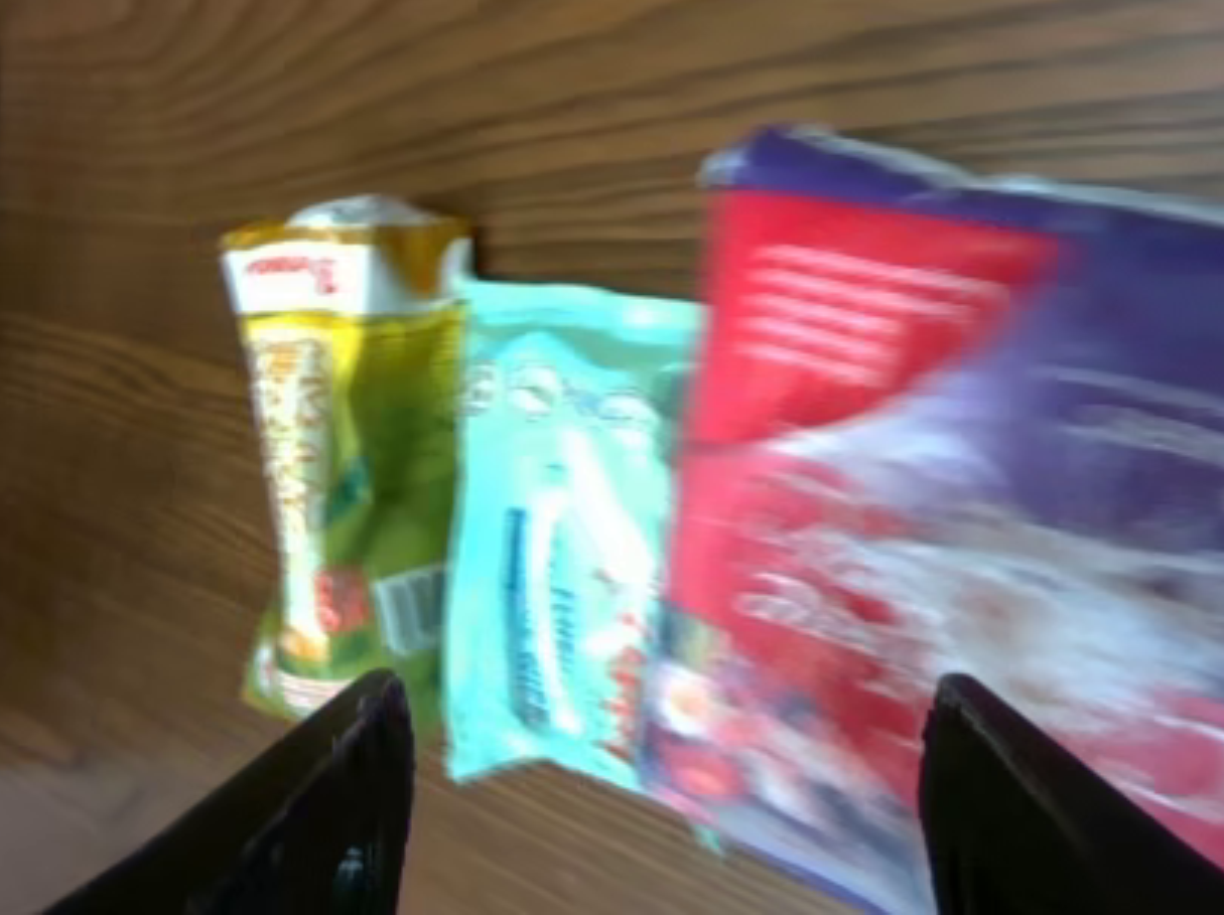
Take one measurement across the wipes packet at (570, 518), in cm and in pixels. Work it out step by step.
Actual size ≈ 11.0 cm
Endpoints: (557, 762), (584, 288)
Size in the image = √((584 - 557)² + (762 - 288)²) = 475 px
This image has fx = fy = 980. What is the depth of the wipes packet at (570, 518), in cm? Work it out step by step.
Depth = focal length · actual size / size in the image = 980 · 11.0 / 475 = 22.7 cm
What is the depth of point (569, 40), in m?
0.250
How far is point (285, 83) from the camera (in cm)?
30.3
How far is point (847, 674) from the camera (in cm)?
15.6
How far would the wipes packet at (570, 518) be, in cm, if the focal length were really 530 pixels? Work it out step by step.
Depth = focal length · actual size / size in the image = 530 · 11.0 / 475 = 12.3 cm
